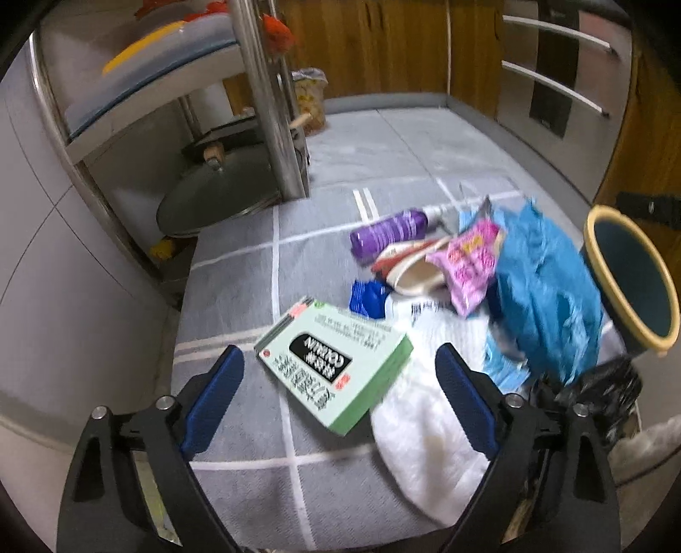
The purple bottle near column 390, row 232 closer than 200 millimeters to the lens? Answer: Nope
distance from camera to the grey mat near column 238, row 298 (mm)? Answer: Estimated at 275 millimeters.
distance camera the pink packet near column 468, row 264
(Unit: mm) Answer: The depth is 191 millimeters.
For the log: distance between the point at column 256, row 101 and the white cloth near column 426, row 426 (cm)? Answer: I get 35.5 centimeters.
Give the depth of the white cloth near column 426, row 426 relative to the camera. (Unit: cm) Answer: About 13.2 centimeters.
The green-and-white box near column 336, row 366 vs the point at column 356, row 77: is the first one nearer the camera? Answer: Yep
